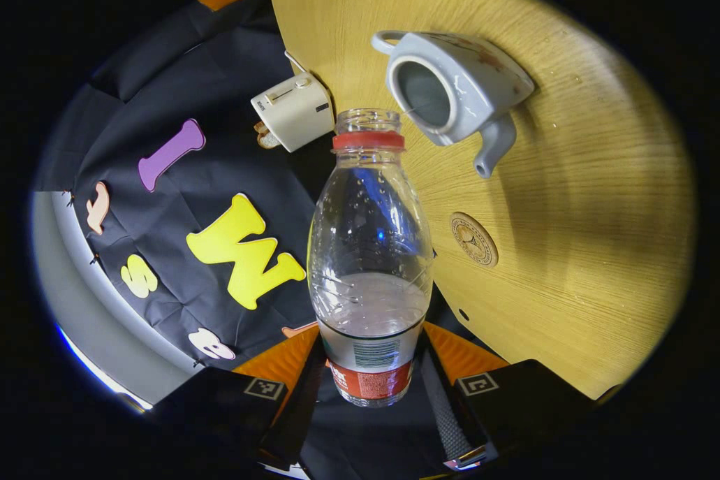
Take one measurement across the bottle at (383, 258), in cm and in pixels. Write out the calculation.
Physical size: about 5.7 cm
Edge pixels: (307, 258), (432, 258)
Size in the image = 432 - 307 = 125 px
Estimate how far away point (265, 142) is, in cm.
52.1
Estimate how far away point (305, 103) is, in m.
0.341
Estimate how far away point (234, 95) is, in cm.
47.5
